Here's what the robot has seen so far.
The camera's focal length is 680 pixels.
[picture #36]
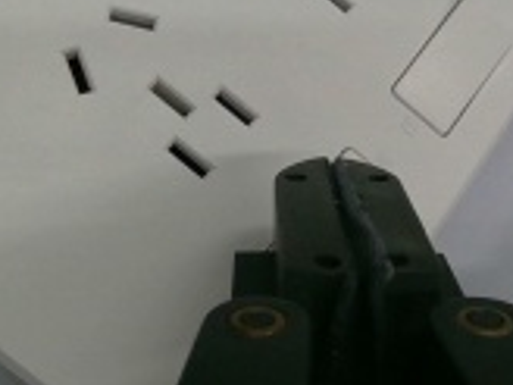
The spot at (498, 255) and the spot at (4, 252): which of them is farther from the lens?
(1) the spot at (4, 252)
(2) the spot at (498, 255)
2

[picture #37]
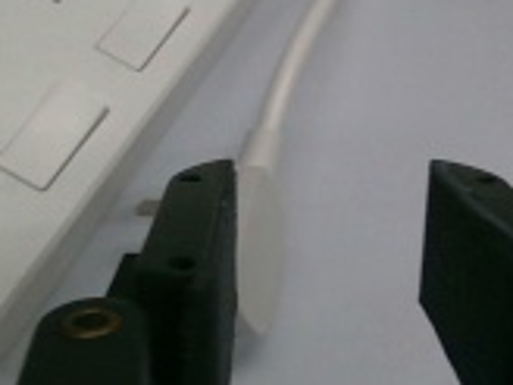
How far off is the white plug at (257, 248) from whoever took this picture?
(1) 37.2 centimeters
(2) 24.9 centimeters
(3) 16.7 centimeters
3

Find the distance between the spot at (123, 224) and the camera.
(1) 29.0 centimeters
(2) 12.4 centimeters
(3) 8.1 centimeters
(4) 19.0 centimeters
4

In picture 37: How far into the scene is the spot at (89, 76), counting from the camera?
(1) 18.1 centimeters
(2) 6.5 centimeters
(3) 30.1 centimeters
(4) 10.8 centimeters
1

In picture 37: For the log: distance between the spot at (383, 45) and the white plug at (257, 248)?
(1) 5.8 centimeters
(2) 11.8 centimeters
2

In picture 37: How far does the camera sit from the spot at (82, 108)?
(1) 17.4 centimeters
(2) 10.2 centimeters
1

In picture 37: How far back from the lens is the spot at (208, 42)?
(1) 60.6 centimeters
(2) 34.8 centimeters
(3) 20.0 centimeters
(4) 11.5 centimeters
3

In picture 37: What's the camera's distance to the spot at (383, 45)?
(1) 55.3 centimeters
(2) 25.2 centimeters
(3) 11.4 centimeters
2

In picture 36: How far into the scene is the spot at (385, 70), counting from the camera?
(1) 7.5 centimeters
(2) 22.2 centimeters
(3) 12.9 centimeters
3

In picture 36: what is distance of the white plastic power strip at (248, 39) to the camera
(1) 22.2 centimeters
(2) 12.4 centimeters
2

